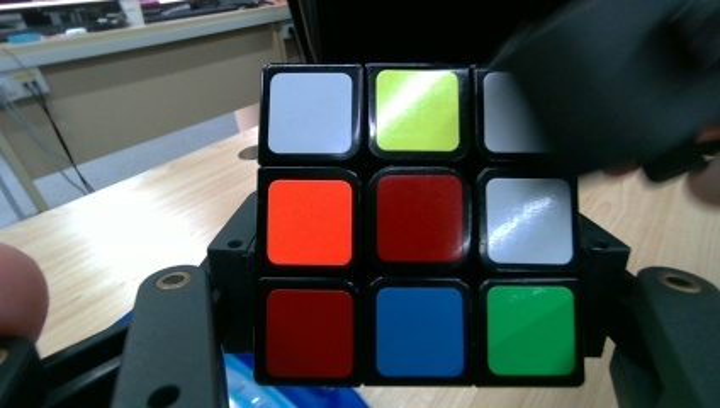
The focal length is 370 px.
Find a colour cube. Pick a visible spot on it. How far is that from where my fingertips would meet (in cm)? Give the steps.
Where the fingertips would meet: at (393, 225), depth: about 11.2 cm
Colour cube: at (416, 284), depth: about 6.8 cm
Ahead = object depth - fingertip depth = 6.8 - 11.2 = -4.4 cm
Right of the fingertips: about 0.0 cm
Down from the fingertips: about 0.9 cm
Straight-line distance = sqrt(ahead^2 + right^2 + down^2) = sqrt((-4.4)^2 + 0.0^2 + 0.9^2) = 4.5 cm
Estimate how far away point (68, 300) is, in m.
0.276
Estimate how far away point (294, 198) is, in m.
0.071
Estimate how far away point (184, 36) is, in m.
1.404
